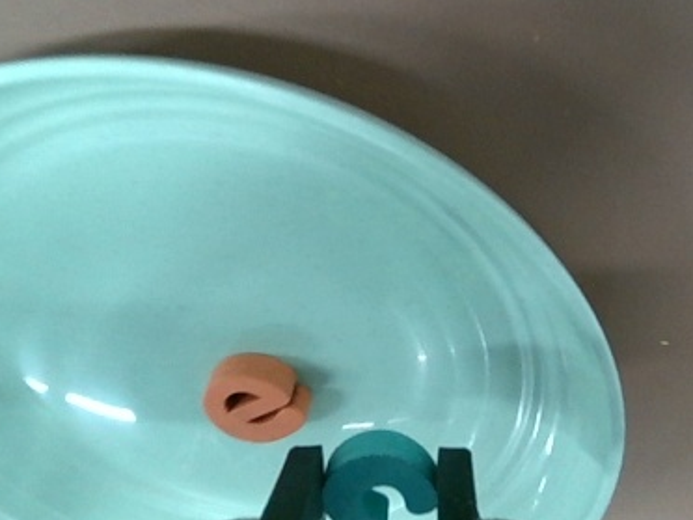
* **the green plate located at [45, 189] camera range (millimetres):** 163
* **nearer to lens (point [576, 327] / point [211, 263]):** point [576, 327]
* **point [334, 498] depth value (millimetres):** 156
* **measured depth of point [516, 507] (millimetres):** 195
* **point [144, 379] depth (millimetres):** 197
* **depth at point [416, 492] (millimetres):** 153
